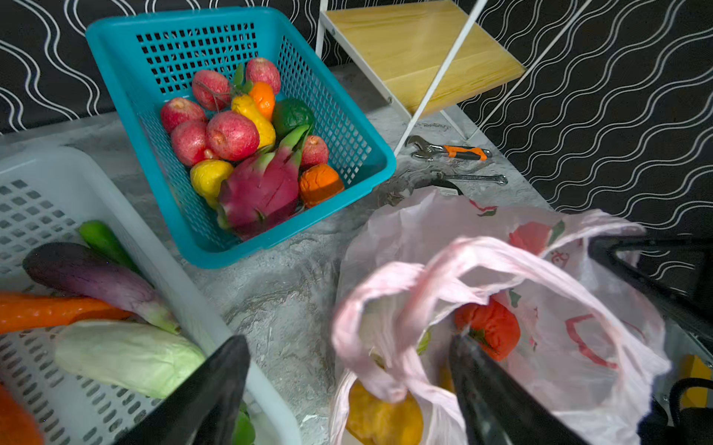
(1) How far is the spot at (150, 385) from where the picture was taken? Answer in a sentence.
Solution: In camera coordinates, the spot at (150, 385) has a depth of 21.8 centimetres.
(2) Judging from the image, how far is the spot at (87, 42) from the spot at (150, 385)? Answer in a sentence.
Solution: A straight line from the spot at (87, 42) to the spot at (150, 385) would be 40.4 centimetres long.
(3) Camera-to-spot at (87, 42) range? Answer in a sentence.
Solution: Looking through the camera, the spot at (87, 42) is about 32.7 centimetres away.
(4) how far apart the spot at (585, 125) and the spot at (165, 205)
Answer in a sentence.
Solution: A straight line from the spot at (585, 125) to the spot at (165, 205) would be 69.0 centimetres long.
